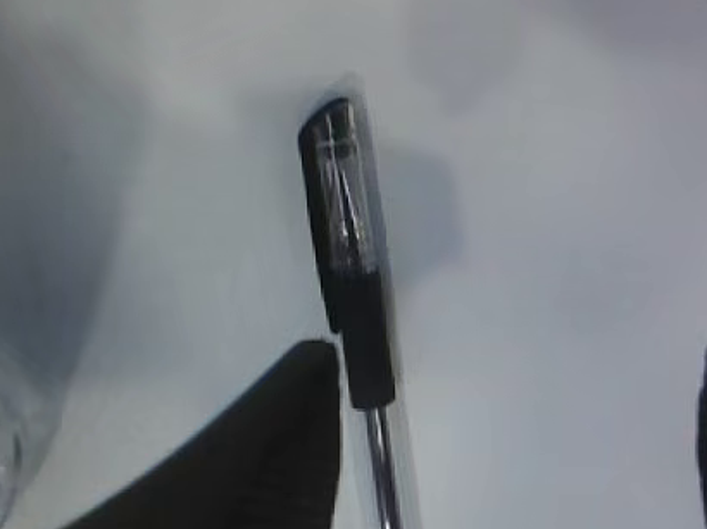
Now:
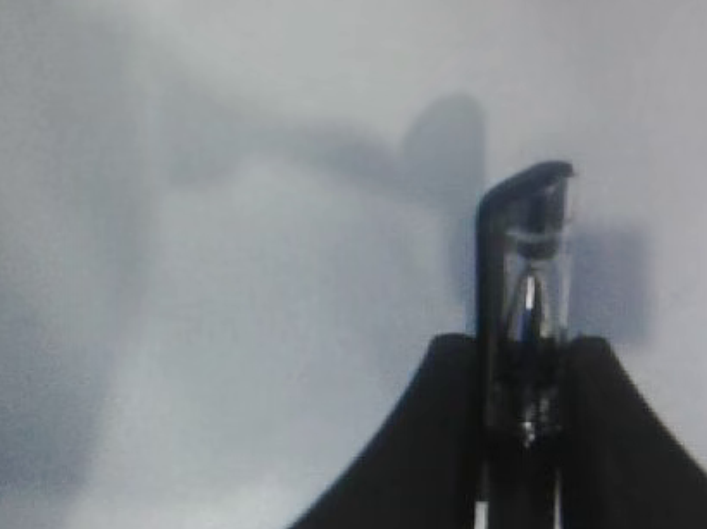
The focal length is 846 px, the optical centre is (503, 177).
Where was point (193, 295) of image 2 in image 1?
[180, 138]
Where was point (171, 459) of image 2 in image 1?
[173, 256]
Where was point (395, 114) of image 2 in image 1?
[306, 4]
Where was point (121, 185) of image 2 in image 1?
[127, 64]
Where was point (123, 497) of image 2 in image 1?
[141, 286]
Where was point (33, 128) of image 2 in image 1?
[68, 28]
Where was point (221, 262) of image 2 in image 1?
[197, 114]
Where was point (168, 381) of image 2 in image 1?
[167, 200]
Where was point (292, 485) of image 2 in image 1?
[258, 271]
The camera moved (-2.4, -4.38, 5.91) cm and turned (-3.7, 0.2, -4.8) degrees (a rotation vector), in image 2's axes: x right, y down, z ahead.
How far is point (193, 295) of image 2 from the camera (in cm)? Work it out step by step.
Match in image 1: (180, 138)
Lens distortion: small
Without the rotation = (180, 138) rotated by (3.7, -0.2, 4.8) degrees = (181, 56)
Parallax in y = 56 − 295 = -239 px
Pixels from centre = 56 − 177 = -121 px
Depth = (focal length × move down − pixels from centre × move ahead) ÷ parallax = (846 × (-4.38) − (-121) × 5.91) ÷ (-239) = (-3705.48 − (-715.11)) ÷ (-239) = -2990.37 ÷ (-239) = 12.5 cm
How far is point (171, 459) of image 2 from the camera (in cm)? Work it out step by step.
Match in image 1: (173, 256)
Lens distortion: small
Without the rotation = (173, 256) rotated by (3.7, -0.2, 4.8) degrees = (167, 173)
Parallax in y = 173 − 459 = -286 px
Pixels from centre = 173 − 177 = -4 px
Depth = (focal length × move down − pixels from centre × move ahead) ÷ parallax = (846 × (-4.38) − (-4) × 5.91) ÷ (-286) = (-3705.48 − (-23.64)) ÷ (-286) = -3681.84 ÷ (-286) = 12.9 cm
